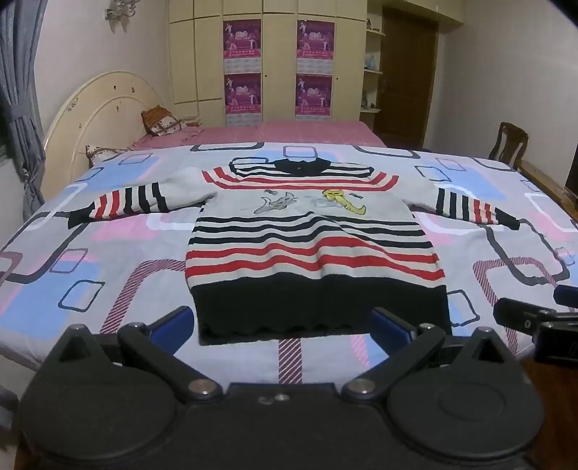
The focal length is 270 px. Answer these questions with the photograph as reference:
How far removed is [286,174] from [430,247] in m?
0.399

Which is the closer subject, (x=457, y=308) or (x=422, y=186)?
(x=457, y=308)

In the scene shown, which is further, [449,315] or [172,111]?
[172,111]

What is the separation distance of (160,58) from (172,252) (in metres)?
2.614

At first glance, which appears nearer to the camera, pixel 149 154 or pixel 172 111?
pixel 149 154

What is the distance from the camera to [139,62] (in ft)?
5.320

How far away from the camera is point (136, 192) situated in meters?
0.578

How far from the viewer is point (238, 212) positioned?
52.3 centimetres

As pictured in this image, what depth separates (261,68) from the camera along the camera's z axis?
2.350m

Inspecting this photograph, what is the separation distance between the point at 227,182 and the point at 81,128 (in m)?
1.225

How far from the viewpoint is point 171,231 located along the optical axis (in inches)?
18.39

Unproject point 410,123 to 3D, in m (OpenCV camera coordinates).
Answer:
(1.691, -1.660, 3.064)

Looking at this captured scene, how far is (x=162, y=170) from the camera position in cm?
70.9

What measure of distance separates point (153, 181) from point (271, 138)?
1.338m

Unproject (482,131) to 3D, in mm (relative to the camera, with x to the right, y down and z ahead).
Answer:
(2119, -1244, 2112)

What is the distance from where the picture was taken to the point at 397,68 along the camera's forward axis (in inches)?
102.57

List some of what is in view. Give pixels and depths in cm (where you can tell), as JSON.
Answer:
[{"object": "patterned bedspread", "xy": [108, 253], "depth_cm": 40.9}, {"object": "sweater", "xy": [314, 235], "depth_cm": 44.9}, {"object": "brown door", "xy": [408, 79], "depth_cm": 269.1}, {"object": "wooden chair", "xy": [509, 144]}, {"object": "pillow", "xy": [160, 120], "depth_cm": 193.5}, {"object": "pink sheet", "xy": [289, 131], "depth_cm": 194.4}]

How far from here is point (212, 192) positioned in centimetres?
55.5
